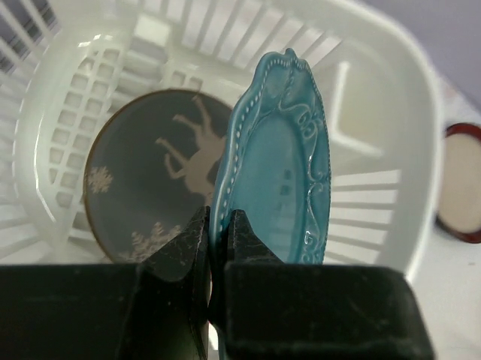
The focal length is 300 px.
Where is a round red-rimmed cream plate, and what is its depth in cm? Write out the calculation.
Pixel: (460, 196)
Opposite edges: (458, 123), (458, 238)
Apparent size = 238 - 123 = 115 px
Physical size ≈ 19.3 cm
Distance from the camera = focal length · physical size / apparent size = 300 · 19.3 / 115 = 50.3 cm
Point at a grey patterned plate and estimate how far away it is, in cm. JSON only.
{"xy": [154, 157], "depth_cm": 30.2}
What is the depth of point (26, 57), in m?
0.278
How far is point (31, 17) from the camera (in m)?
0.258
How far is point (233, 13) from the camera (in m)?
0.285
